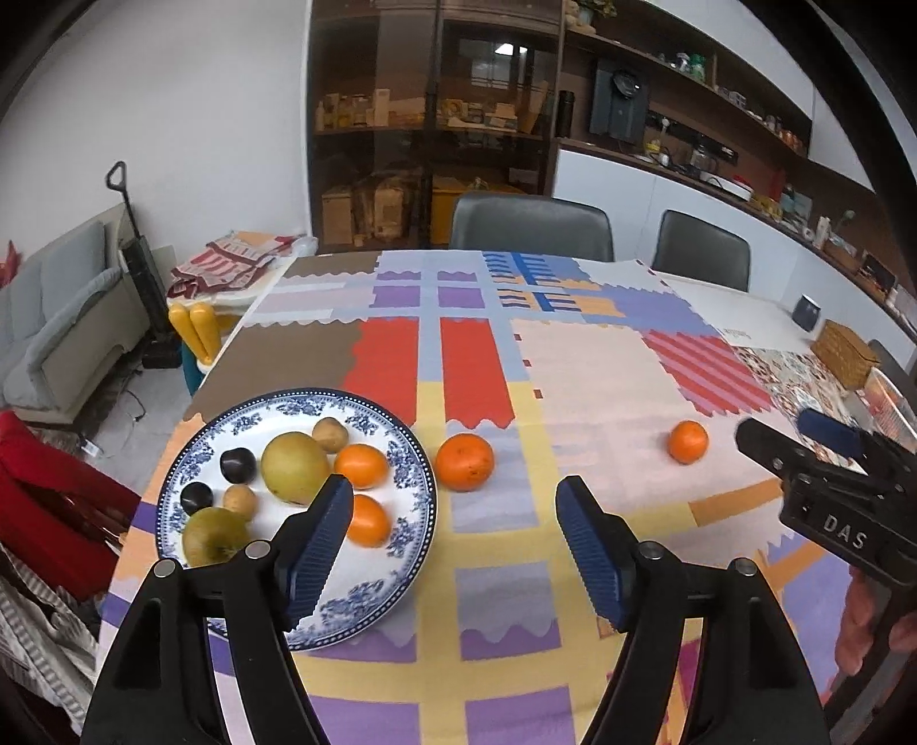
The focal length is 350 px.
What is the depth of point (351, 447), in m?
0.232
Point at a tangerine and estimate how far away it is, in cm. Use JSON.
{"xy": [463, 464], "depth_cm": 22.9}
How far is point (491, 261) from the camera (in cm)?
58.8
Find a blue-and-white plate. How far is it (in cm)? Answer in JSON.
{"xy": [367, 580], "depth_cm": 18.1}
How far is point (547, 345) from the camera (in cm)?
39.4
